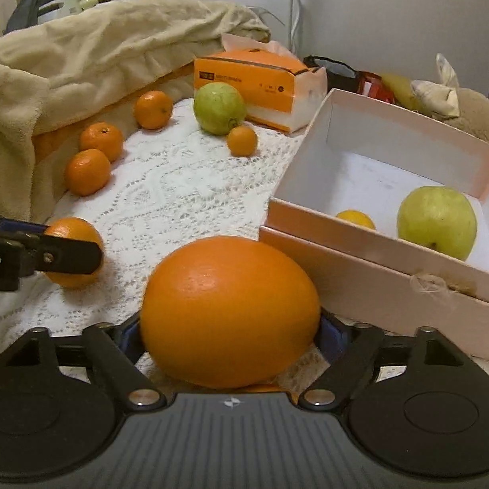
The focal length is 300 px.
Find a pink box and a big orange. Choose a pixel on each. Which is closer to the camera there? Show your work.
Pink box: pixel (380, 289), depth ≈ 13.2 cm
Big orange: pixel (229, 311), depth ≈ 9.4 cm
Comparison: 9.4 < 13.2
Closer: big orange
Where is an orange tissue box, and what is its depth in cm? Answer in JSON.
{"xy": [261, 82], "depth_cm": 29.6}
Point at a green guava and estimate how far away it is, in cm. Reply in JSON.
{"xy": [436, 221], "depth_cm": 15.0}
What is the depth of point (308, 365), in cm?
14.2
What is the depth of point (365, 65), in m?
1.377
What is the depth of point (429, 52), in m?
1.147
